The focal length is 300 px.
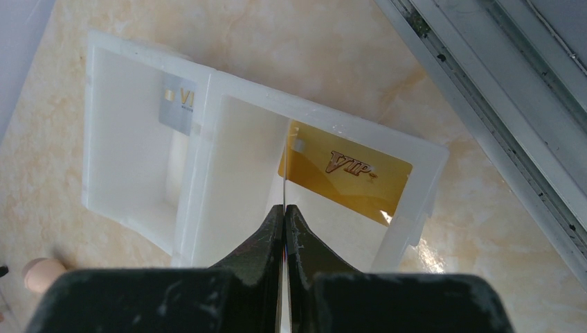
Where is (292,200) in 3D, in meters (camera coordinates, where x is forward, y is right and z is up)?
(0.239, -0.001, -0.025)

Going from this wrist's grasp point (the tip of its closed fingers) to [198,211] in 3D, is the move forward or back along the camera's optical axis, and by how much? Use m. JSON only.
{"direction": "forward", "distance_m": 0.036}

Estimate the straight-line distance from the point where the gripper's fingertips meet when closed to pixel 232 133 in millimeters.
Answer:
59

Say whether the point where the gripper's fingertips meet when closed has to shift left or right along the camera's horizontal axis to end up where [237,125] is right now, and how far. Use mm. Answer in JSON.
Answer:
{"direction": "left", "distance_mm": 29}

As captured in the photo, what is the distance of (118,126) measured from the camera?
24.2 centimetres

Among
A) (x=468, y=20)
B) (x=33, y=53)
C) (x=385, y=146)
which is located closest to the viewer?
(x=385, y=146)

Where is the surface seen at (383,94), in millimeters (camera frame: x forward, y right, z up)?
(194, 58, 48)

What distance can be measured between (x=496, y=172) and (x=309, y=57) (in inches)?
5.55

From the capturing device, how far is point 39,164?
451 mm

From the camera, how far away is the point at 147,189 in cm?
29.3

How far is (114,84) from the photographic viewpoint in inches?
8.85

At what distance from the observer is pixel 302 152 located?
0.209 m

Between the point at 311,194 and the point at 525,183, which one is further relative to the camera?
the point at 311,194

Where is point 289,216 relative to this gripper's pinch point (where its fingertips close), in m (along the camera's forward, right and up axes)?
(-0.026, 0.002, 0.001)

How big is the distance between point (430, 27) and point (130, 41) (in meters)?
0.193

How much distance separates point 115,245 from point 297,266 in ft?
1.299

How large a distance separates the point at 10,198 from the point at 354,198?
2.105ft

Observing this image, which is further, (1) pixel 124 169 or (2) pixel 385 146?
(1) pixel 124 169

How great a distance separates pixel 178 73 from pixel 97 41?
80 millimetres

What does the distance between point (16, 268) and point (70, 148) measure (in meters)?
0.368

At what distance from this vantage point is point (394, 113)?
19.3 cm

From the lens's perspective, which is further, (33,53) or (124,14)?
(33,53)

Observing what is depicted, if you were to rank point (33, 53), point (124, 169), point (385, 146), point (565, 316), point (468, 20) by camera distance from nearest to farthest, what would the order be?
point (385, 146)
point (565, 316)
point (468, 20)
point (124, 169)
point (33, 53)

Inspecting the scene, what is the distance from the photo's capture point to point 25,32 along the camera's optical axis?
37.1cm

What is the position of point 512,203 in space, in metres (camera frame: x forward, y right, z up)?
(0.171, 0.126, -0.020)

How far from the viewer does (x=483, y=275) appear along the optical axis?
0.184 metres

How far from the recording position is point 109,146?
0.242m
